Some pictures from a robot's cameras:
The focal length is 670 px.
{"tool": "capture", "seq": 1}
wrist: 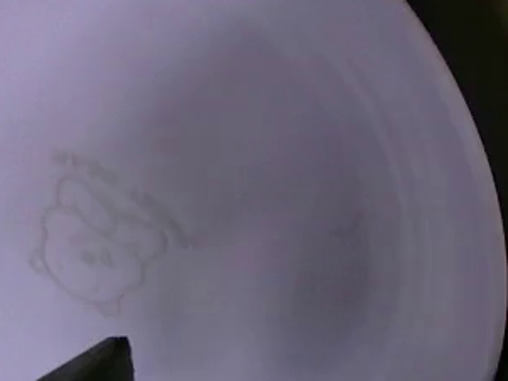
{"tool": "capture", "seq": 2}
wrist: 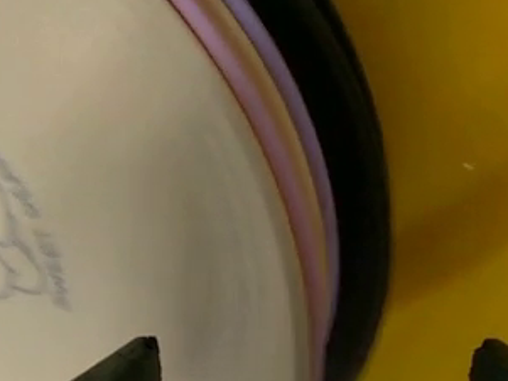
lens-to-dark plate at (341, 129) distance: 151 millimetres
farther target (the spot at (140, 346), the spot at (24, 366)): the spot at (24, 366)
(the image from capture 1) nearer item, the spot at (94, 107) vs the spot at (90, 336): the spot at (94, 107)
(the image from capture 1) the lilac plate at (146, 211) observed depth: 158 millimetres
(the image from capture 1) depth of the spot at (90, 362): 126 millimetres
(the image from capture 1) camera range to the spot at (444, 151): 120 millimetres
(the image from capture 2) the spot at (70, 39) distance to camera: 140 millimetres
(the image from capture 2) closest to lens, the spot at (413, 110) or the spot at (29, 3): the spot at (29, 3)
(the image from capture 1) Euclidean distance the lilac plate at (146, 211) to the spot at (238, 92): 38 millimetres
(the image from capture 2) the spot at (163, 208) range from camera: 147 millimetres
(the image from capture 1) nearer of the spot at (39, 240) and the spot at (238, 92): the spot at (238, 92)
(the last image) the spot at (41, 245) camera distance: 169 millimetres
